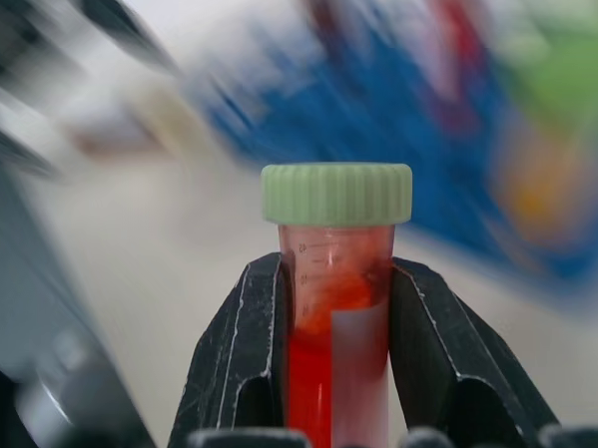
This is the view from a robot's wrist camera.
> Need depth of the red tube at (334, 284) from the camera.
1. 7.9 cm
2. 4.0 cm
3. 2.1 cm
1. 7.9 cm
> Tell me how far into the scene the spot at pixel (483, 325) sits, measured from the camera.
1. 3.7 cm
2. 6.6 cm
2. 6.6 cm
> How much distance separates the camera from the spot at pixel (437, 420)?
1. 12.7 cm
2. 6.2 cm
2. 6.2 cm
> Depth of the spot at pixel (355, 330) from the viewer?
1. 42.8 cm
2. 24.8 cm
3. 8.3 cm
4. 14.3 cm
3. 8.3 cm
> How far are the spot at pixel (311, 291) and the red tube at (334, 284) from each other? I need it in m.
0.005 m
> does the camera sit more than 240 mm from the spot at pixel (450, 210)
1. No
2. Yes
1. No
